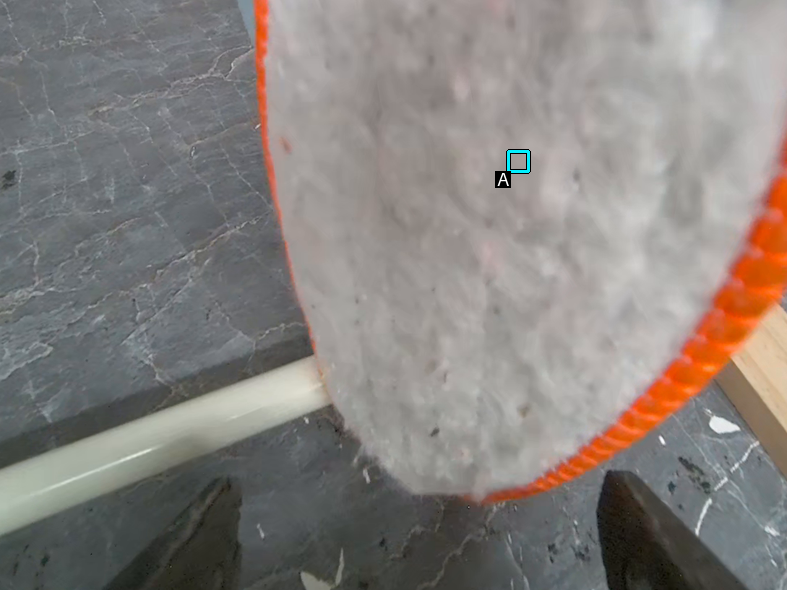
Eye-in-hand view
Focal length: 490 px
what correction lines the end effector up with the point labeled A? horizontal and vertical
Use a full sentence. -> In the wrist camera view, aligning the jaws with the point labeled A takes a move of 10mm to the right and 72mm up.
